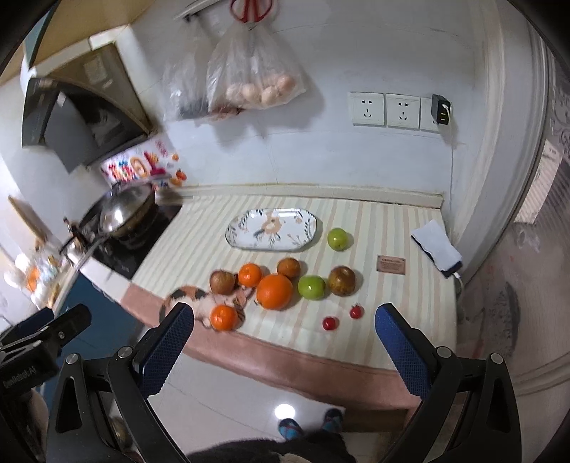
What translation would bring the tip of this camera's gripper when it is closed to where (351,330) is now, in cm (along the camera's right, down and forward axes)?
(13.9, 14.7, 29.0)

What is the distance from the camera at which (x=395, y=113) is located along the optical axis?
41.6 cm

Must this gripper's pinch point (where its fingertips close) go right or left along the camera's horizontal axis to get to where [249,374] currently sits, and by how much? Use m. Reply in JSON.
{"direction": "left", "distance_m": 0.075}

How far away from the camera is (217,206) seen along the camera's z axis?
2.671 ft

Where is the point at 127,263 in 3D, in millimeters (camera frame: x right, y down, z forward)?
(-639, 86, 734)

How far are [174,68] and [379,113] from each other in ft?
1.692

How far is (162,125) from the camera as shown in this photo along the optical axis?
65.0cm

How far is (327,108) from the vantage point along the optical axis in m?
0.476

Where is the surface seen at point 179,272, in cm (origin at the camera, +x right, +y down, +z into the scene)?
(-32.8, 9.6, 63.7)

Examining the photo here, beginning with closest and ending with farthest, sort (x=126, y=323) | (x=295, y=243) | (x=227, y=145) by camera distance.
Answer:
(x=295, y=243) → (x=227, y=145) → (x=126, y=323)

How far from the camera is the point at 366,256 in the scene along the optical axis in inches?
20.70

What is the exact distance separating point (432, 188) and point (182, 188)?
3.227 feet

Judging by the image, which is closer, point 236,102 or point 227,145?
point 236,102

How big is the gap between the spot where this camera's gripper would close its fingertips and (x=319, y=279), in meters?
0.352

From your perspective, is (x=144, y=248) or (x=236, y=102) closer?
(x=236, y=102)

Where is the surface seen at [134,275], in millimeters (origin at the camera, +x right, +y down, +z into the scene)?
(-556, 124, 681)

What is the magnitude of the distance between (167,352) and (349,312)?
1.384 feet

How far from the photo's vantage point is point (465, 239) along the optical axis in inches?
17.78

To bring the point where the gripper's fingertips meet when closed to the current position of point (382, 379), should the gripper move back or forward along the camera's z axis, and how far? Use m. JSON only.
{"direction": "forward", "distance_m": 0.203}

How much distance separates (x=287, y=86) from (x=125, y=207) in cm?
71.6

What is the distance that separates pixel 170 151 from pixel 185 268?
484 millimetres

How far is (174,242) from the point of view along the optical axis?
74.3cm

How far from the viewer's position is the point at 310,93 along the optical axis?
0.454m

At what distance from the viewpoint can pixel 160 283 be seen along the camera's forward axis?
0.627 metres

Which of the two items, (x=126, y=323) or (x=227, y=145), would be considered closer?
(x=227, y=145)

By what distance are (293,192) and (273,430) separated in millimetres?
1149

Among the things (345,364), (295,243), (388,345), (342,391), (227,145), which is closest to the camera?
(388,345)
